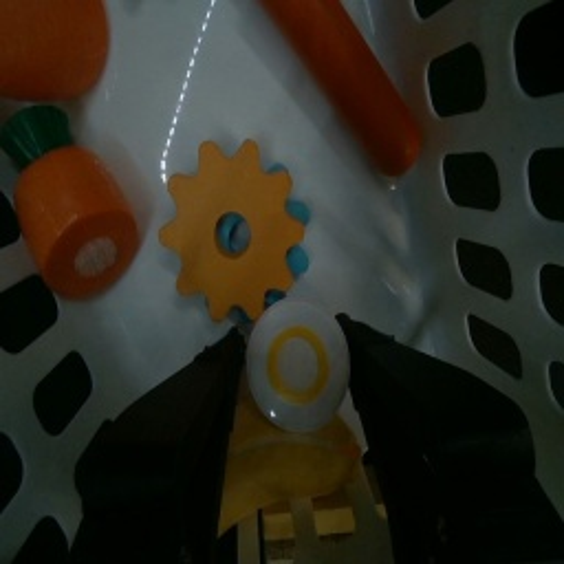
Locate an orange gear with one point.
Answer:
(230, 225)

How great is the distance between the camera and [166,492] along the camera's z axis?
6.9 cm

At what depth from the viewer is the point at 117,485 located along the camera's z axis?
69 mm

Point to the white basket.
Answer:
(496, 199)

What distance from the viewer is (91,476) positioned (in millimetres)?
69

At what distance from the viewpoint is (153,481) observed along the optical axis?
6.9 centimetres

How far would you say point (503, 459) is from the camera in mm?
71
